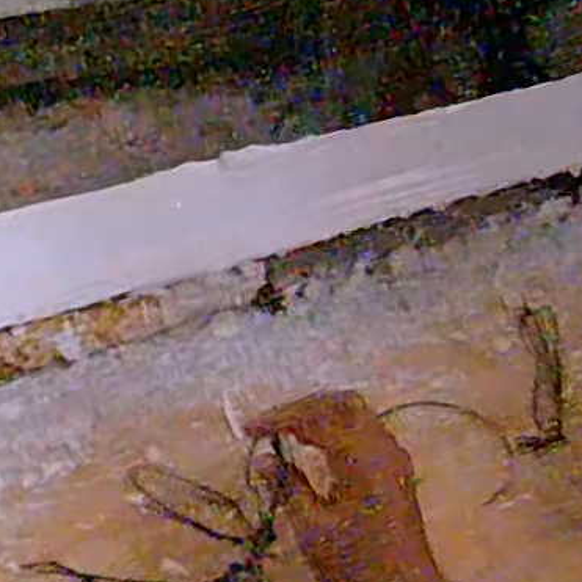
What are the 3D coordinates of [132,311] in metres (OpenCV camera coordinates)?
(-0.112, 0.015, 0.644)

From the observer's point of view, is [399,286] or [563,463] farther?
[399,286]

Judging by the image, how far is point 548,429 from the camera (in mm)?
608

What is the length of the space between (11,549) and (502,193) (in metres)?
0.50

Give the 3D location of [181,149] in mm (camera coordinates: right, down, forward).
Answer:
(-166, -213, 1390)

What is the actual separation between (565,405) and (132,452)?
302 mm

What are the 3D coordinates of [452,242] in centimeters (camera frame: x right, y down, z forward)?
(13.7, -4.1, 75.6)

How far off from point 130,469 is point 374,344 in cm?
21.7

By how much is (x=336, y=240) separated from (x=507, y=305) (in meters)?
0.15

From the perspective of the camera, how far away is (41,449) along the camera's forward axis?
587 millimetres

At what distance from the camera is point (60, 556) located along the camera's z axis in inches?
20.37

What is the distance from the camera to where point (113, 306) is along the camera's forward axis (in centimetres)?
63.9

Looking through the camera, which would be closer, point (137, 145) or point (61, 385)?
point (61, 385)

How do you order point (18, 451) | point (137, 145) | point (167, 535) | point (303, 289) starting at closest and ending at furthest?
point (167, 535), point (18, 451), point (303, 289), point (137, 145)

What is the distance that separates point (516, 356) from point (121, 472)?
0.30 m

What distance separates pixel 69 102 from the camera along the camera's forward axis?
1.44 metres

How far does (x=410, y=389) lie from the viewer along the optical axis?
65.6cm

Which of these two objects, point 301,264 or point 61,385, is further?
point 301,264

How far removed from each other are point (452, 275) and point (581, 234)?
0.14 metres

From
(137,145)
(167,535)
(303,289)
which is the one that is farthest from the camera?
(137,145)

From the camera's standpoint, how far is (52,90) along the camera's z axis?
143.9cm

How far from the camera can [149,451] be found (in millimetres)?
586

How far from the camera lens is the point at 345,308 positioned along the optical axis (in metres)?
0.71
